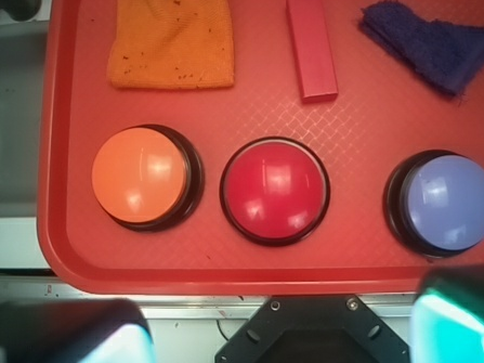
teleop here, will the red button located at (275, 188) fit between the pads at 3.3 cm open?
No.

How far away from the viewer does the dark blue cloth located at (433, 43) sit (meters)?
Approximately 0.283 m.

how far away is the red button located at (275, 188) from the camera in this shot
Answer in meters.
Approximately 0.256 m.

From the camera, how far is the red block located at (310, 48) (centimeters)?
Approximately 28.3 cm.

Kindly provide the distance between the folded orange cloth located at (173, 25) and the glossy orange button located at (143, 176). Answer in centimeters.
Approximately 12.8 cm.

